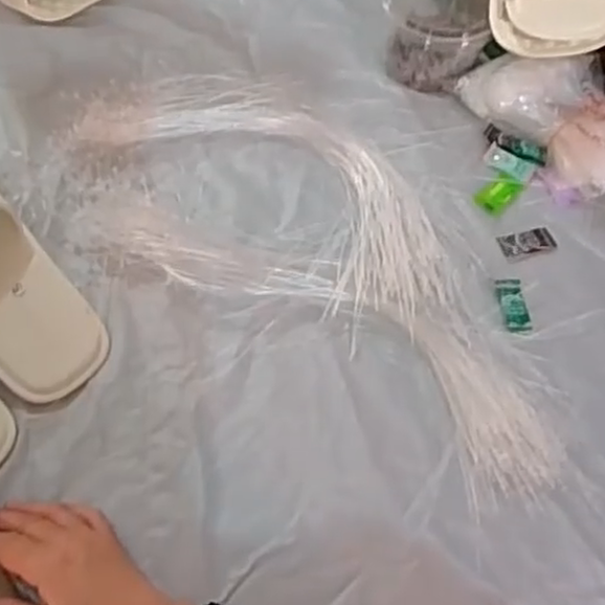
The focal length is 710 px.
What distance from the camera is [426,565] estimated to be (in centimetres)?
50.3

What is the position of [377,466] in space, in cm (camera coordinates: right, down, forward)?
(5.4, 12.3, 53.6)

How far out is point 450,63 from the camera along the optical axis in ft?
2.277

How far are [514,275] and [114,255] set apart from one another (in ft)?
1.115

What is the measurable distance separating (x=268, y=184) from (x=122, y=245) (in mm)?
147

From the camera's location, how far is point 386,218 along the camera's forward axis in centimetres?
62.6

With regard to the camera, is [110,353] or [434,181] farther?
[434,181]

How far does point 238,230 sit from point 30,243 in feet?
0.583

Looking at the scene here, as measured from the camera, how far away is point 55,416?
21.08 inches

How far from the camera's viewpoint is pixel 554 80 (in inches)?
26.52

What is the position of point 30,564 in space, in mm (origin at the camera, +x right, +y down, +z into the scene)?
(-172, 165, 429)

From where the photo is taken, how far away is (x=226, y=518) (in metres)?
0.506

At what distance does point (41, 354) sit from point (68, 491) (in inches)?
4.33

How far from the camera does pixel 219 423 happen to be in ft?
1.775

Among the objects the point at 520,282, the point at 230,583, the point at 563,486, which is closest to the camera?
the point at 230,583

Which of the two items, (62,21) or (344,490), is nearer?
(344,490)

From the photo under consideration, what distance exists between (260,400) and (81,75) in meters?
0.389

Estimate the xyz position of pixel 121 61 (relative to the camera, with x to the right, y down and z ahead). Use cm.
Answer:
(-18.6, -24.5, 71.5)

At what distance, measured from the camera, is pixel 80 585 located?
42.1 cm

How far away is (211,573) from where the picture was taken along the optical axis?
19.02 inches

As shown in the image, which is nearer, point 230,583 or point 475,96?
point 230,583

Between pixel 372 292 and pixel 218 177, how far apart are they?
0.608 ft

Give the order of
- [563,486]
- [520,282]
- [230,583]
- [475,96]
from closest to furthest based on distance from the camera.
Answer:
[230,583] < [563,486] < [520,282] < [475,96]
